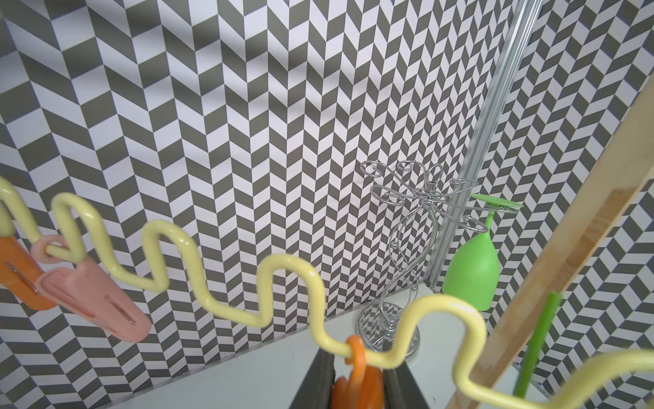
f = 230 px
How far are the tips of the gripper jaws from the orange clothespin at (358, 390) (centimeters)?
2.3
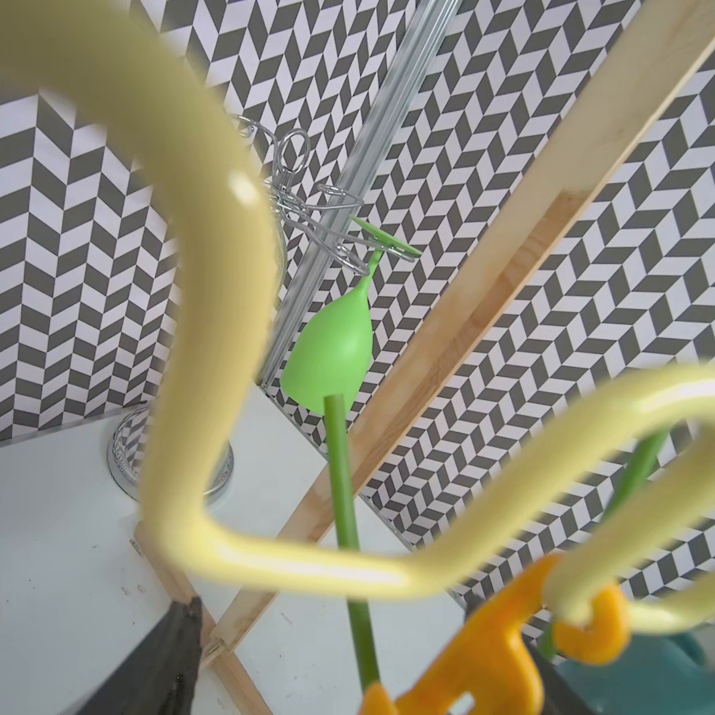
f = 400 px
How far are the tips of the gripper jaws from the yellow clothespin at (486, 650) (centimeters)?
3.9
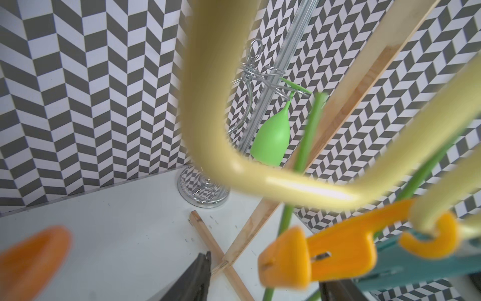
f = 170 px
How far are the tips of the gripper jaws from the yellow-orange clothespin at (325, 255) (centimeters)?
4.3
